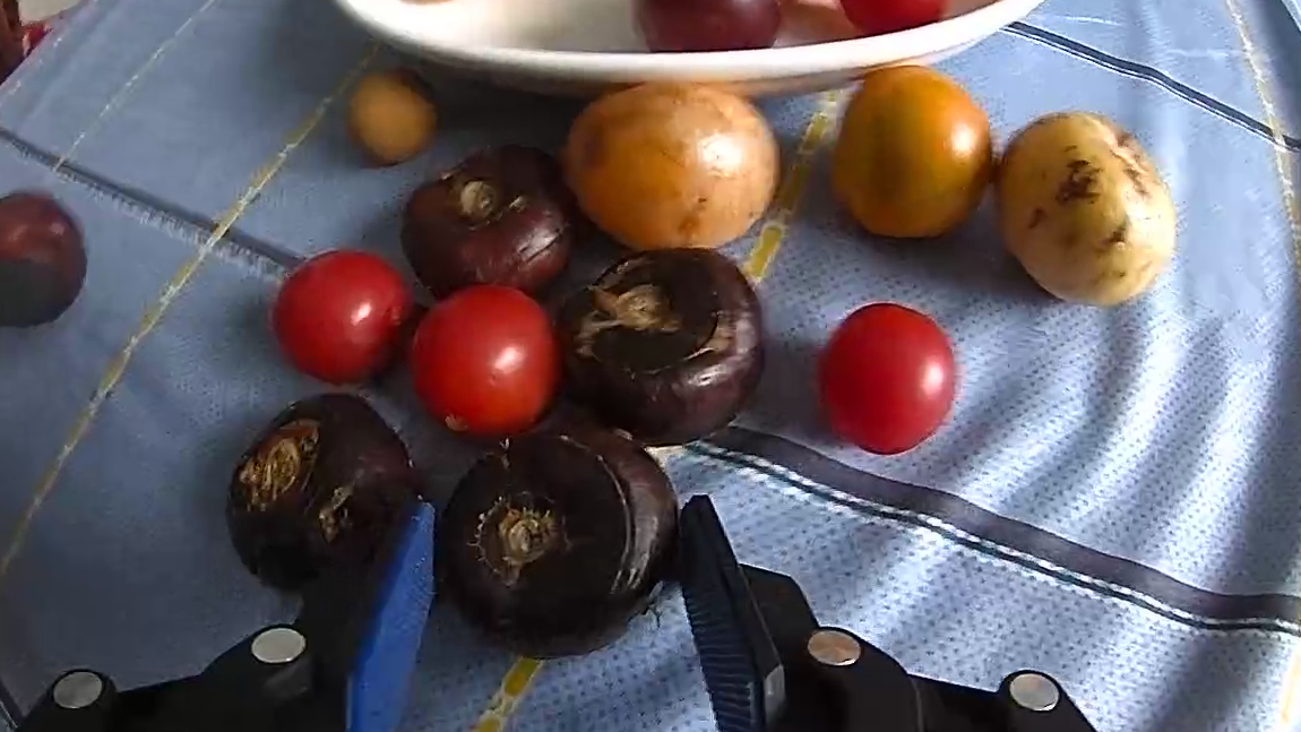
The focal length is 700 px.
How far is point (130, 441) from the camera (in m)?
0.171
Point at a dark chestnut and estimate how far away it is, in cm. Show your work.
Position in the image: (665, 336)
Edges: (564, 361), (762, 332)
Size in the image = √((762 - 564)² + (361 - 332)²) = 200 px
True size ≈ 3.7 cm
Distance from the camera = focal length · true size / size in the image = 700 · 3.7 / 200 = 12.9 cm
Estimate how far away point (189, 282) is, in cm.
19.6
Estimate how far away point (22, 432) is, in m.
0.186
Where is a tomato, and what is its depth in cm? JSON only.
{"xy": [885, 367], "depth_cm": 11.3}
